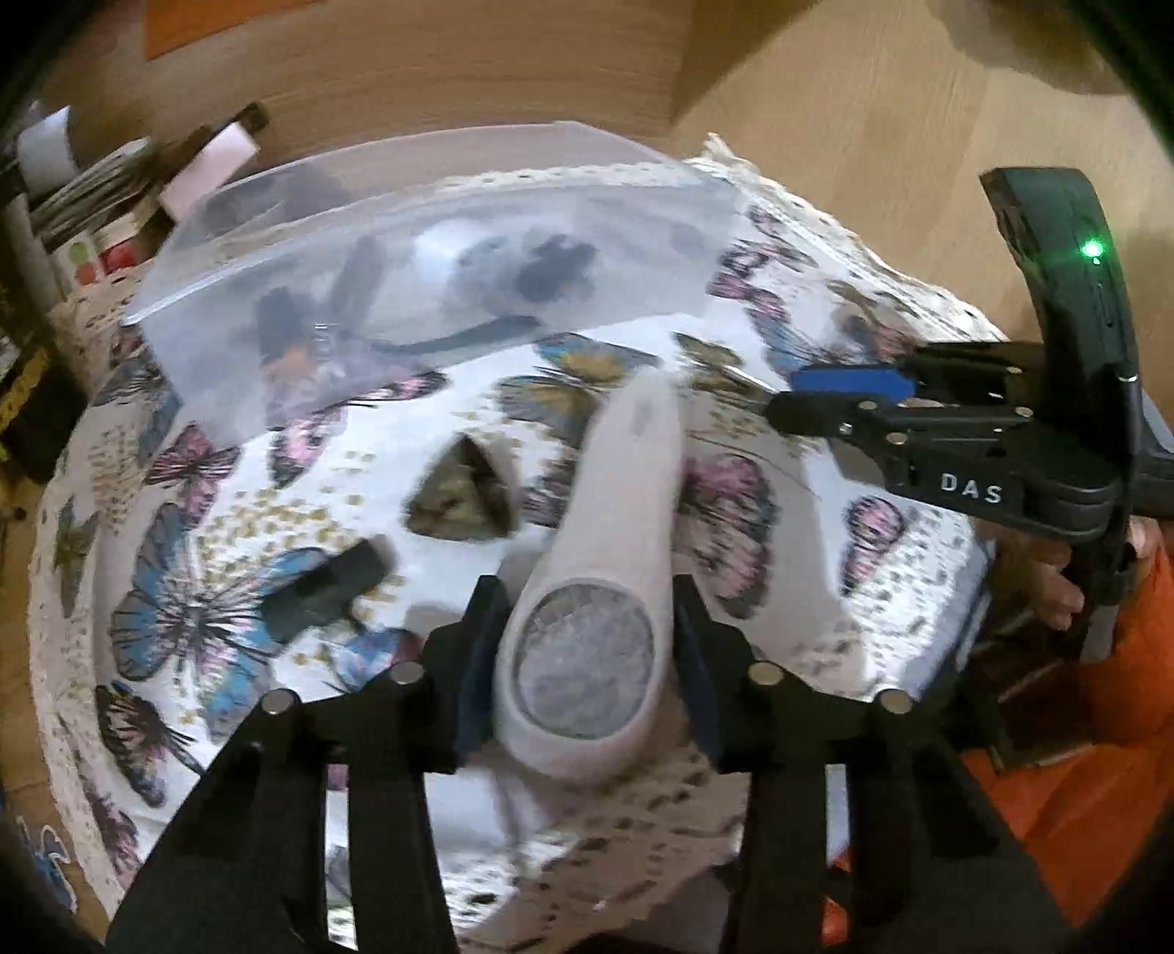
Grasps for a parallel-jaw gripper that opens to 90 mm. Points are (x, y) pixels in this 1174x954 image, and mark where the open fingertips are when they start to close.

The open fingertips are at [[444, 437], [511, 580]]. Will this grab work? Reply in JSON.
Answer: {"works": true}

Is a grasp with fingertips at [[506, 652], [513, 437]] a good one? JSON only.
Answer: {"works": false, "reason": "slips"}

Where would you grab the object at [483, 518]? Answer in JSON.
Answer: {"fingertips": [[394, 595], [526, 423]]}

